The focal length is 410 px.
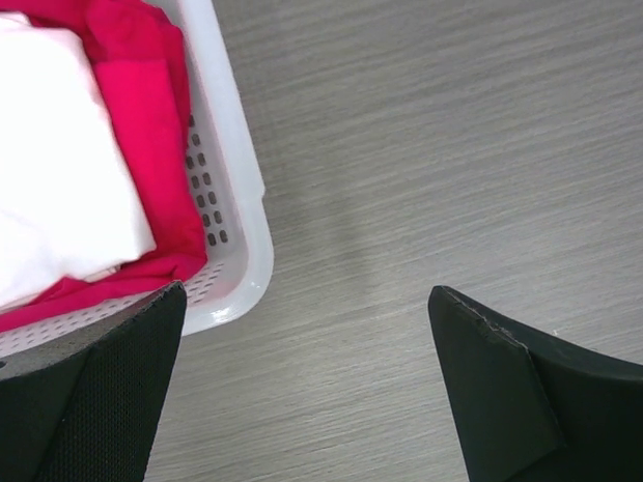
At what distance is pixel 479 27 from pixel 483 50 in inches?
0.72

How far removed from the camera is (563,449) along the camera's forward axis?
7.3 centimetres

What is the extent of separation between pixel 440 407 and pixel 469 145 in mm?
210

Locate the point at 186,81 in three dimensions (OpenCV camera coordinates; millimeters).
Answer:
(-100, -118, 300)

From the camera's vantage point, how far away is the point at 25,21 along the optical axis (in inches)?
10.21

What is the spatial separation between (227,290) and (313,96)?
0.177m

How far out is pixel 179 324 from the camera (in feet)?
0.468

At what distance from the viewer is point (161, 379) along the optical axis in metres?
0.125

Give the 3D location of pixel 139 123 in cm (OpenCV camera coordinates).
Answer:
(-12.4, -8.0, 27.5)

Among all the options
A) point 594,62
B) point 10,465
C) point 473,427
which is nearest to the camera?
point 10,465

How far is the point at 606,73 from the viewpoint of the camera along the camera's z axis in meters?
0.317

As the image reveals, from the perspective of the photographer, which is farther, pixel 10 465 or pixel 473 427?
pixel 473 427

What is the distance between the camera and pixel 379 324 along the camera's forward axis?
1.063ft

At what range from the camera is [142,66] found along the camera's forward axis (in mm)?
273

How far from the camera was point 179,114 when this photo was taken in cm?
29.4

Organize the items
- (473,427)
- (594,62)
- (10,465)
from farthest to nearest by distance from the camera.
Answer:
(594,62)
(473,427)
(10,465)

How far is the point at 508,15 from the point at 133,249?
1.091 feet

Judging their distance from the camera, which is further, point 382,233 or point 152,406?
point 382,233

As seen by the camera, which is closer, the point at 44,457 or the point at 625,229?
the point at 44,457

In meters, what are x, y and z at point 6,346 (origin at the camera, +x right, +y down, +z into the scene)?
(-0.197, 0.066, 0.250)

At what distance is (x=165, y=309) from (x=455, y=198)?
0.254 m

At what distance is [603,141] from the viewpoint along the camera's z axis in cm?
31.7

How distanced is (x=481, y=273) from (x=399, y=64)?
177 mm
